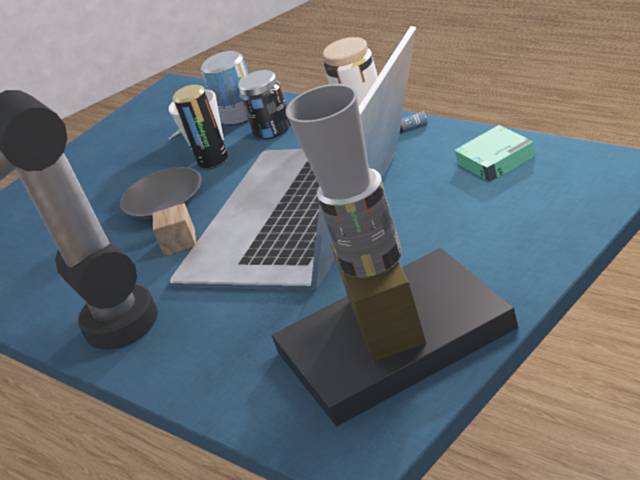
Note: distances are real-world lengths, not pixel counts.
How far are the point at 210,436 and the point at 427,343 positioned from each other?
279 mm

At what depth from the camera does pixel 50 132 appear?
56.43 inches

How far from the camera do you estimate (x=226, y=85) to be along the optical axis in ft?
6.576

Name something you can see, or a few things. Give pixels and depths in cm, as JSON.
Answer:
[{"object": "box", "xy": [347, 358], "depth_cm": 139.2}]

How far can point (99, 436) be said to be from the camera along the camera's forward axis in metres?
2.896

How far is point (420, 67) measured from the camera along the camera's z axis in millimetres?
4073

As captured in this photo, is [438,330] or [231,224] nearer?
[438,330]

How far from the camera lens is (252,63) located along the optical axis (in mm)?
4488

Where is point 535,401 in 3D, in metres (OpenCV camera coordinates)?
(0.472, 0.354, 2.584)

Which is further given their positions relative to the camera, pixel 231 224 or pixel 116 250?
pixel 231 224

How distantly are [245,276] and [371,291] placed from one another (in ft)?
1.121

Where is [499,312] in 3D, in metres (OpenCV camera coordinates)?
(0.211, 0.085, 1.386)

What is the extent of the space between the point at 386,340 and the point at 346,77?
621 mm

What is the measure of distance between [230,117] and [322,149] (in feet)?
2.660

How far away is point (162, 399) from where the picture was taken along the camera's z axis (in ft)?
4.844

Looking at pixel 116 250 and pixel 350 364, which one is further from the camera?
pixel 116 250

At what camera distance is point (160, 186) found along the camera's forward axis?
75.57 inches

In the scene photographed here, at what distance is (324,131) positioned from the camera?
1.237 meters
